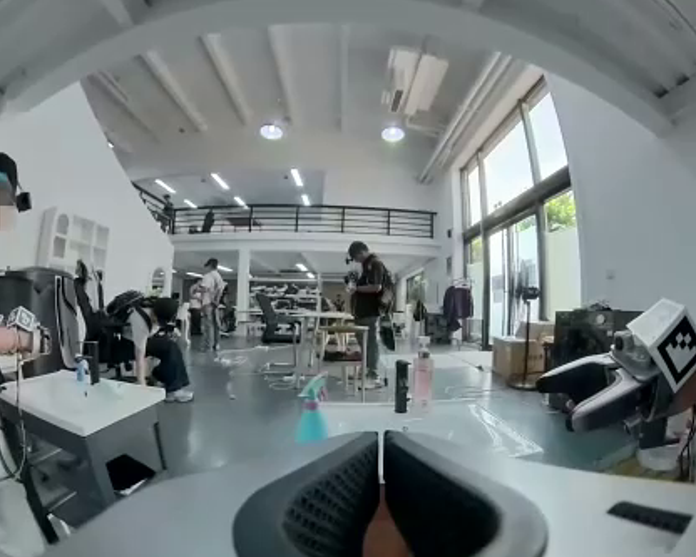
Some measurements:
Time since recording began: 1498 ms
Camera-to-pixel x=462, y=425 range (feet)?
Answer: Approx. 2.2 ft.
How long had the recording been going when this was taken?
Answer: 1498 ms
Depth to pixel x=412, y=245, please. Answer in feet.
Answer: Approx. 23.3 ft.
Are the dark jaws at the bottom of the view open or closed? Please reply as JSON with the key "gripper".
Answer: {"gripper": "closed"}
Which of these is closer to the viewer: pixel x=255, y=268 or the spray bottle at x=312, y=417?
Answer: The spray bottle at x=312, y=417.
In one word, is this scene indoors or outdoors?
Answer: Indoors
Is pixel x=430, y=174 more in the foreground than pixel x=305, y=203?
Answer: Yes.
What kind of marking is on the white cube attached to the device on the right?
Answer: a black and white square marker, like a QR code
